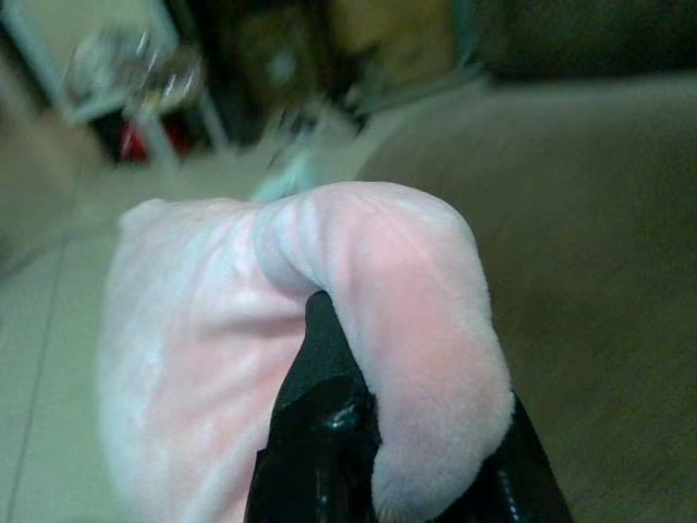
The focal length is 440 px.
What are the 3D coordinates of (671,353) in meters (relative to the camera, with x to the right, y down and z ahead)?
(0.144, 0.042, 0.197)

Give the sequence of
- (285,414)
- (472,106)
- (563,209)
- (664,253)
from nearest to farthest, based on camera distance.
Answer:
1. (285,414)
2. (664,253)
3. (563,209)
4. (472,106)

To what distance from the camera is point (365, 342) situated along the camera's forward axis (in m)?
0.061

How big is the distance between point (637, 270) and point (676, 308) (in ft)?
0.093

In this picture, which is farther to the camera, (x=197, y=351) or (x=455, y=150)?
(x=455, y=150)

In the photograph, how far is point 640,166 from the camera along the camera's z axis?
0.998ft

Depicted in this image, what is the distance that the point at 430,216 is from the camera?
0.069 meters

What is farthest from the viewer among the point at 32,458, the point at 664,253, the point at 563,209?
the point at 32,458

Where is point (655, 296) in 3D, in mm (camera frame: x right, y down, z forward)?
(153, 19, 219)

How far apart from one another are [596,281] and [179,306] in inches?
8.23

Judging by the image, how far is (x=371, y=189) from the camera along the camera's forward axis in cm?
8.0

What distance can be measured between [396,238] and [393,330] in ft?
0.046

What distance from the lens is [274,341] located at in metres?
0.116

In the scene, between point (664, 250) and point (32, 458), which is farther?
point (32, 458)

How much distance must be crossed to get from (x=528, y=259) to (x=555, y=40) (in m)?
0.380

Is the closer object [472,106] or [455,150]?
[455,150]

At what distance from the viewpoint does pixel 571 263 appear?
0.249 meters

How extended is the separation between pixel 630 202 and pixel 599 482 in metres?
0.178

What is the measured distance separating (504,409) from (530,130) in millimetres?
379

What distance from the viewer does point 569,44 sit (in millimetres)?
508

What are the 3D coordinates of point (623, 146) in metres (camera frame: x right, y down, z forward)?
(0.205, -0.085, 0.329)

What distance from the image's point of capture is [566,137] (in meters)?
0.356

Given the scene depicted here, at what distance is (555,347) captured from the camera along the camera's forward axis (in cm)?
21.7
